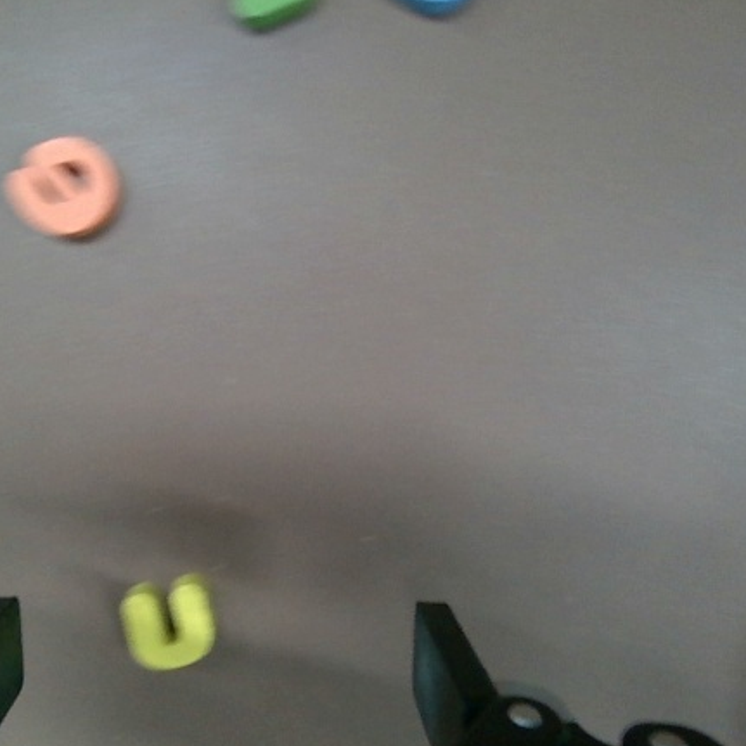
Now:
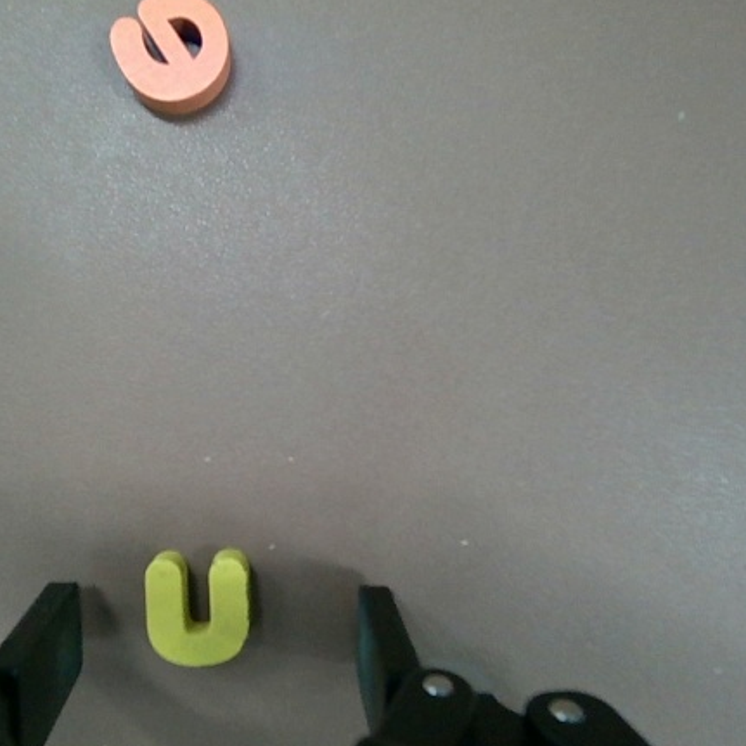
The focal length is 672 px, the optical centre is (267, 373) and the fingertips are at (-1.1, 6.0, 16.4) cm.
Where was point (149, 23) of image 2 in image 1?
[38, 170]
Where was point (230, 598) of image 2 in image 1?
[192, 613]
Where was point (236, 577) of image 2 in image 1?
[196, 597]
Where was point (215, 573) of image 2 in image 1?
[180, 597]
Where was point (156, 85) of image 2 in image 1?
[50, 224]
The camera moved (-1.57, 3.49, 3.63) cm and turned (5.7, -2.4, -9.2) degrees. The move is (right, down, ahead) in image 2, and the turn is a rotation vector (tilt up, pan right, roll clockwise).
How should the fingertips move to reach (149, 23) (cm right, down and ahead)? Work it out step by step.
In image 1: (38, 170)
Lens distortion: small
Without the rotation = (38, 170) rotated by (-5.7, 2.4, 9.2) degrees = (103, 213)
Parallax in y = 213 - 23 = 190 px
Pixels from centre = 213 - 373 = -160 px
Depth = (focal length × move down - pixels from centre × move ahead) / parallax = (672 × 3.49 - (-160) × 3.63) / 190 = (2345.28 - (-580.8)) / 190 = 2926.08 / 190 = 15.4 cm
Right of the camera = (x - centre x) × depth / focal length = (149 - 267) × 15.4 / 672 = -2.7 cm
Down from the camera = (y - centre y) × depth / focal length = (23 - 373) × 15.4 / 672 = -8.0 cm
From the fingertips = (right, down, depth) - fingertips = (-2.7, -8.0, 15.4) - (-1.1, 6.0, 16.4) = (-1.6, -14.0, -1.0) cm
Would the fingertips close on that exact spot? no
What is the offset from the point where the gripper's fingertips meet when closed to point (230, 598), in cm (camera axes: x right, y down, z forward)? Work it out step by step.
In image 1: (192, 613)
Lens distortion: small
Without the rotation = (192, 613) rotated by (-5.7, 2.4, 9.2) degrees = (174, 676)
Parallax in y = 676 - 598 = 78 px
Pixels from centre = 676 - 373 = 303 px
Depth = (focal length × move down - pixels from centre × move ahead) / parallax = (672 × 3.49 - 303 × 3.63) / 78 = (2345.28 - 1099.89) / 78 = 1245.39 / 78 = 16.0 cm
Right of the camera = (x - centre x) × depth / focal length = (230 - 267) × 16.0 / 672 = -0.9 cm
Down from the camera = (y - centre y) × depth / focal length = (598 - 373) × 16.0 / 672 = 5.4 cm
From the fingertips = (right, down, depth) - fingertips = (-0.9, 5.4, 16.0) - (-1.1, 6.0, 16.4) = (0.2, -0.6, -0.4) cm
Would the fingertips close on that exact spot? yes
